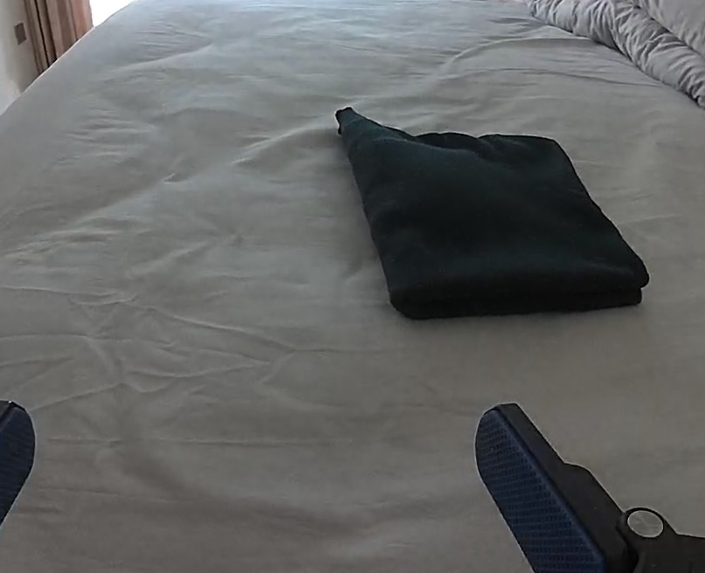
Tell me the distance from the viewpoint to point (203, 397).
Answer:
About 0.307m from the camera.
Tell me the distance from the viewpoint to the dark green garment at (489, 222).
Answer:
About 0.382m from the camera.
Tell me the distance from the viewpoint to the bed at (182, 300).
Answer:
About 0.371m from the camera.
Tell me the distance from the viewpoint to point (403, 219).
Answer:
About 0.378m from the camera.
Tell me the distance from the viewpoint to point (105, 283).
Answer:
About 0.379m from the camera.
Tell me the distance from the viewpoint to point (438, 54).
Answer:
About 0.931m from the camera.
